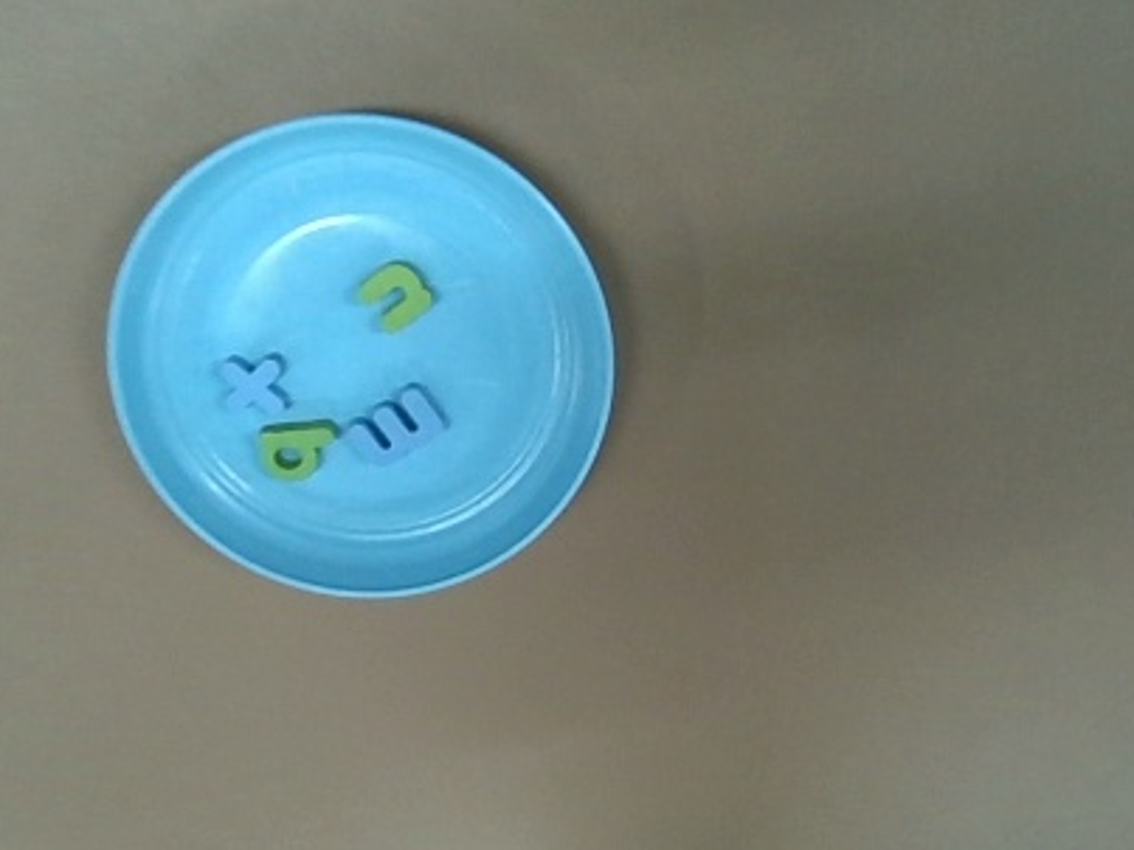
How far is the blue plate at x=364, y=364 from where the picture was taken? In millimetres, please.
453
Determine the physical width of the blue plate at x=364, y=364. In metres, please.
0.197
